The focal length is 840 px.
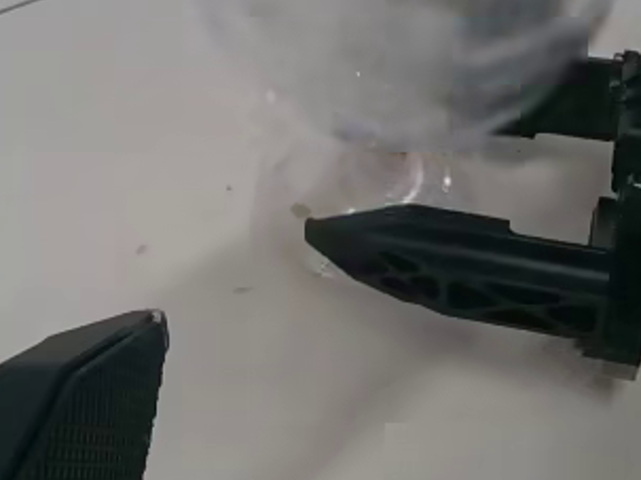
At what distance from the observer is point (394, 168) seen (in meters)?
0.25

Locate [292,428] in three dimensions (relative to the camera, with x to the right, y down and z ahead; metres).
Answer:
(-0.007, 0.047, 0.209)

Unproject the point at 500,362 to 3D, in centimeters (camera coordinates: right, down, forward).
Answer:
(4.9, 3.3, 22.2)

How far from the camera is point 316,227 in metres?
0.21

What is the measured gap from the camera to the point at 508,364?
221mm

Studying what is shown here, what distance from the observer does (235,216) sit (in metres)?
0.26

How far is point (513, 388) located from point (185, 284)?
97 millimetres

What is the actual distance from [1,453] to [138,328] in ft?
0.10

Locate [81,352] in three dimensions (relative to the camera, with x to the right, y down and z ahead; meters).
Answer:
(-0.023, 0.011, 0.083)

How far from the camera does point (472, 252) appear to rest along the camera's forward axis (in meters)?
0.19

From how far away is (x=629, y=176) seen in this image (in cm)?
19.2

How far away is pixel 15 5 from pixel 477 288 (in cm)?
24.6

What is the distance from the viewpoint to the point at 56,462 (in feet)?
0.24

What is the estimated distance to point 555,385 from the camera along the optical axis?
8.49 inches

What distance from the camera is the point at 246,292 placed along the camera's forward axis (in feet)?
0.79

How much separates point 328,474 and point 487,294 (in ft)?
0.19

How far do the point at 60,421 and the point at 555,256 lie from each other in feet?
0.46
